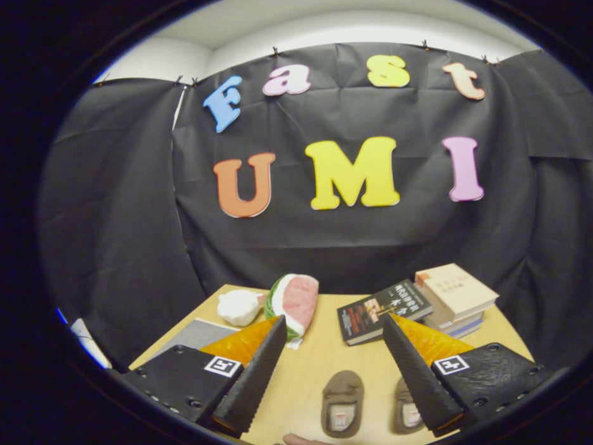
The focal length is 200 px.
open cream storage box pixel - Not in frame.
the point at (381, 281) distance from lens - 775 mm.
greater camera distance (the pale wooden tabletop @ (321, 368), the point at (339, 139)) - The point at (339, 139).
